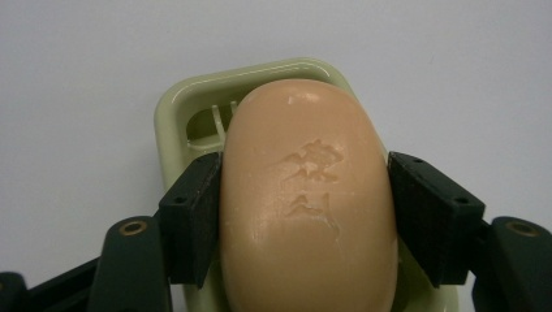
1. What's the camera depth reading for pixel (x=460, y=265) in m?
0.069 metres from the camera.
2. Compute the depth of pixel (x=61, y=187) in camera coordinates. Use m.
The camera is 0.129 metres from pixel (x=61, y=187).
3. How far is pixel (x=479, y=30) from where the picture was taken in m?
I'd estimate 0.199 metres.
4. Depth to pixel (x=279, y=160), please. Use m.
Estimated at 0.081 metres.
